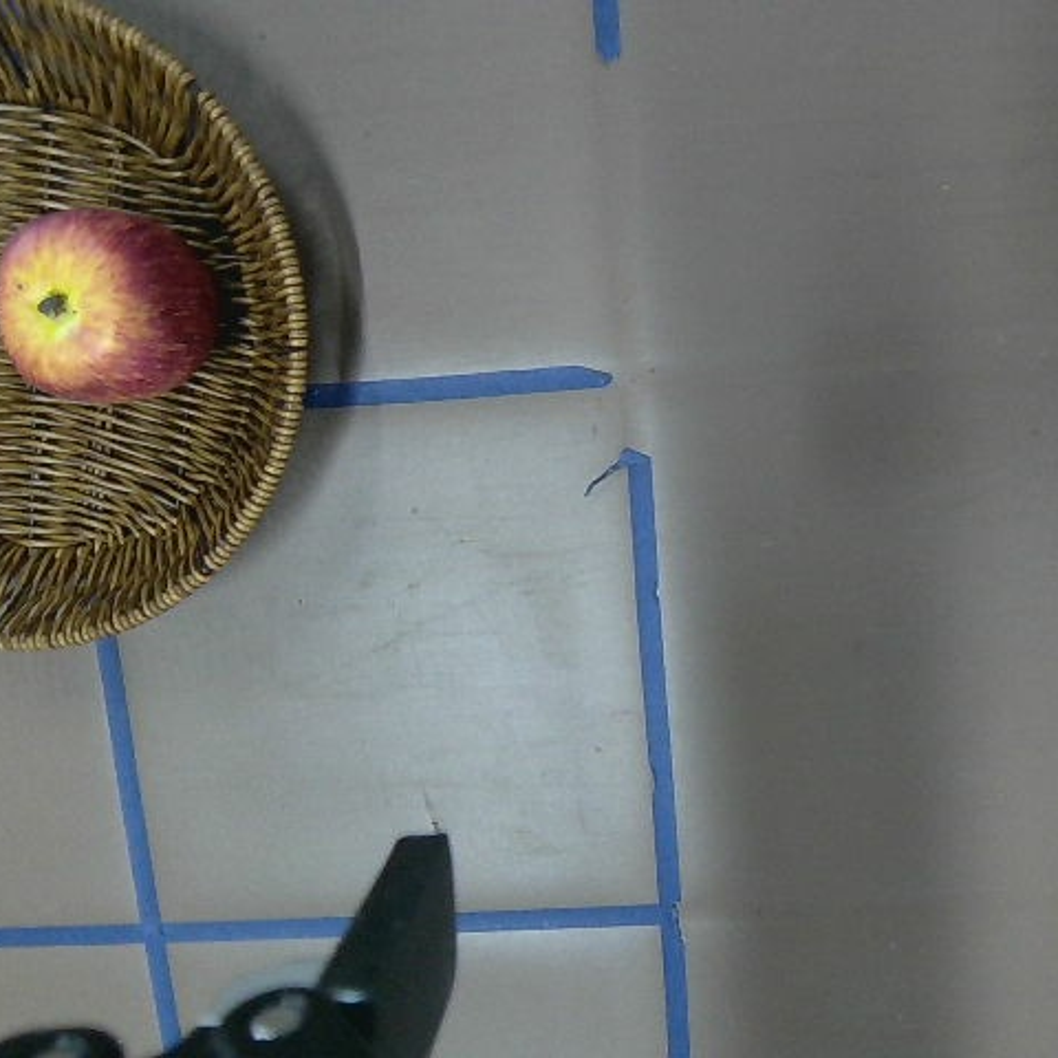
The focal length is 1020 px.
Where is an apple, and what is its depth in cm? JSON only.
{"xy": [104, 298], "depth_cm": 35.7}
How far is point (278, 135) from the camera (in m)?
0.401
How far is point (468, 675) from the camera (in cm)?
43.2
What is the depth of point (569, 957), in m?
0.451
